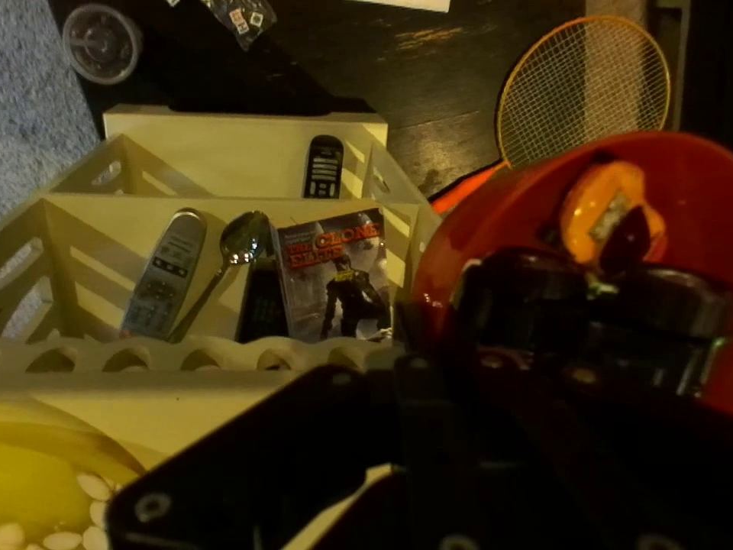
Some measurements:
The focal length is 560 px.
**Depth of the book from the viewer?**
56 cm.

